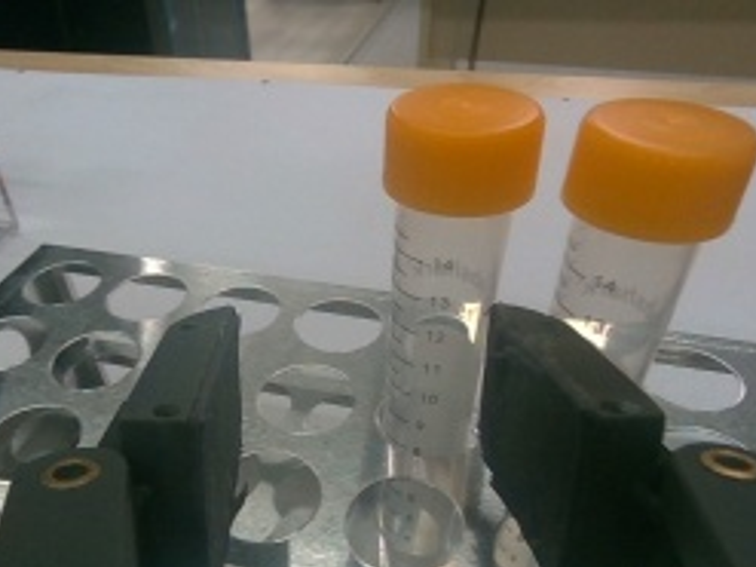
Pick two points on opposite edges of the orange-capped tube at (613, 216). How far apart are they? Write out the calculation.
True span ≈ 1.8 cm
Edges: (564, 195), (696, 252)
Span in pixels = √((696 - 564)² + (252 - 195)²) = 144 px
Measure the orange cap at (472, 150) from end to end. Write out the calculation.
True span ≈ 1.9 cm
Edges: (385, 145), (538, 154)
Span in pixels = √((538 - 385)² + (154 - 145)²) = 153 px
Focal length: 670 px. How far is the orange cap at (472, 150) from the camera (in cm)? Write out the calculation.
Distance from the camera = focal length × true span / span in pixels = 670 × 1.9 / 153 = 8.3 cm
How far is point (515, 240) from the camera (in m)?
0.302
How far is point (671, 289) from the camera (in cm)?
9.2
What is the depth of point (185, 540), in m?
0.078
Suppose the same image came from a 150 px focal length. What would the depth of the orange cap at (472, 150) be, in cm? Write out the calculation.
Distance from the camera = focal length × true span / span in pixels = 150 × 1.9 / 153 = 1.9 cm
